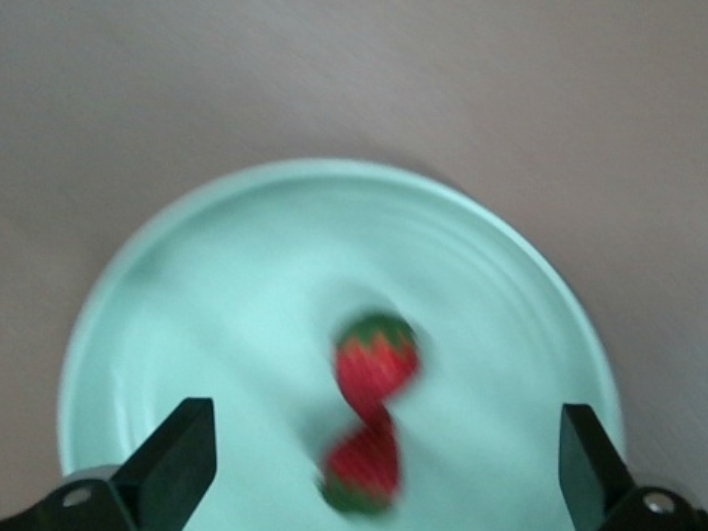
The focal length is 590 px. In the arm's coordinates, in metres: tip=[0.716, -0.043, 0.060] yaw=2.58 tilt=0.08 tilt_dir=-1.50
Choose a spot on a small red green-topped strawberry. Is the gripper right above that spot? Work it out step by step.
Small red green-topped strawberry: pixel (375, 359)
Spot straight below the gripper: (404, 377)
Offset right in the picture ~ -0.010 m
Offset up in the picture ~ 0.008 m
Picture right, in the arm's axes = (cos(yaw), sin(yaw)) = (cos(2.58), sin(2.58)) = (-0.846, 0.533)
Picture up, in the arm's axes = (-sin(yaw), cos(yaw)) = (-0.533, -0.846)
Move = offset right * picture right + offset up * picture up = -0.010 * (-0.846, 0.533) + 0.008 * (-0.533, -0.846) = (0.004, -0.012) m
New position = tip + move = (0.716, -0.043) + (0.004, -0.012) = (0.720, -0.055) m
Distance to move = sqrt(0.004**2 + (-0.012)**2) = 0.013 m
Lined up (within 0.02 m)? 0.013 < 0.02, so yes
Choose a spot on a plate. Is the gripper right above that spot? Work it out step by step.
Plate: pixel (224, 304)
Spot straight below the gripper: (404, 377)
Offset right in the picture ~ -0.069 m
Offset up in the picture ~ 0.027 m
Picture right, in the arm's axes = (cos(yaw), sin(yaw)) = (cos(2.58), sin(2.58)) = (-0.846, 0.533)
Picture up, in the arm's axes = (-sin(yaw), cos(yaw)) = (-0.533, -0.846)
Move = offset right * picture right + offset up * picture up = -0.069 * (-0.846, 0.533) + 0.027 * (-0.533, -0.846) = (0.044, -0.060) m
New position = tip + move = (0.716, -0.043) + (0.044, -0.060) = (0.760, -0.103) m
Distance to move = sqrt(0.044**2 + (-0.060)**2) = 0.074 m
Lined up (within 0.02 m)? 0.074 >= 0.02, so no
